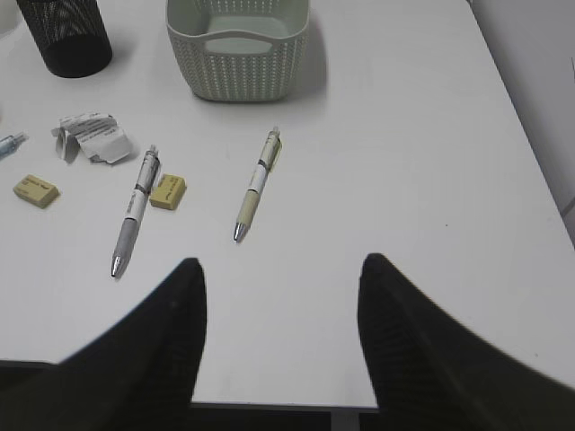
Query: Tell me how far into the scene the eraser near x=34, y=190 sits, measured from the camera. Answer in centimeters.
Result: 40.1 centimeters.
Query: The distance from the gripper fingertips to the basket near x=238, y=48 is what? Answer in centimeters.
Result: 39.2 centimeters.
Query: How far would the fingers have to move in a straight line to touch the pen near x=150, y=165? Answer in centimeters.
Result: 33.9 centimeters.
Query: Looking at the image, is the eraser near x=34, y=190 situated on the gripper's left or right?
Result: Left.
